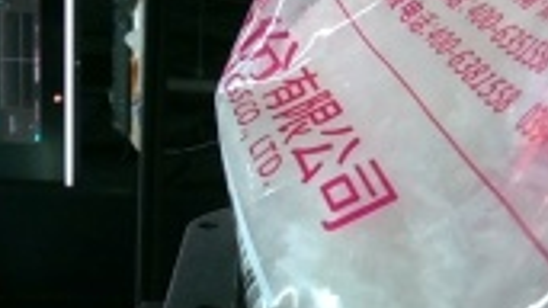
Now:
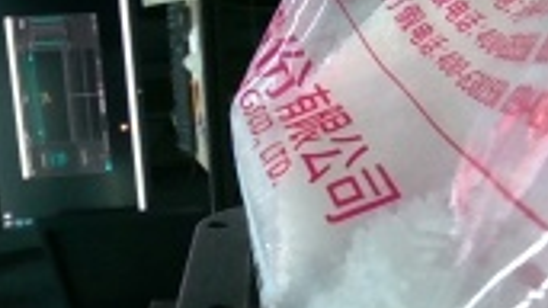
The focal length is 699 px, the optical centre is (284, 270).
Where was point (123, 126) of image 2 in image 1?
[56, 97]
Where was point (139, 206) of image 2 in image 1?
[65, 182]
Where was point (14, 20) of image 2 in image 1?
out of view
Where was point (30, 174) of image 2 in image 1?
out of view
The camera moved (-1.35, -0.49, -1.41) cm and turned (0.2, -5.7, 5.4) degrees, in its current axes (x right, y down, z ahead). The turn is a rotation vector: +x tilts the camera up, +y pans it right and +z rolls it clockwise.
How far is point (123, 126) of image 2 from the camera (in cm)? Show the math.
Match in image 1: (56, 97)
Lens distortion: small
Corrected for the turn = (56, 97) rotated by (-0.2, 5.7, -5.4) degrees = (116, 123)
Shift in x = 116 - 123 = -7 px, too small to triangulate
Estimated depth ~ 172.9 cm
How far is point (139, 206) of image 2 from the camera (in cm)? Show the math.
Match in image 1: (65, 182)
Lens distortion: small
Corrected for the turn = (65, 182) rotated by (-0.2, 5.7, -5.4) degrees = (132, 204)
Shift in x = 132 - 139 = -7 px, too small to triangulate
Estimated depth ~ 179.5 cm
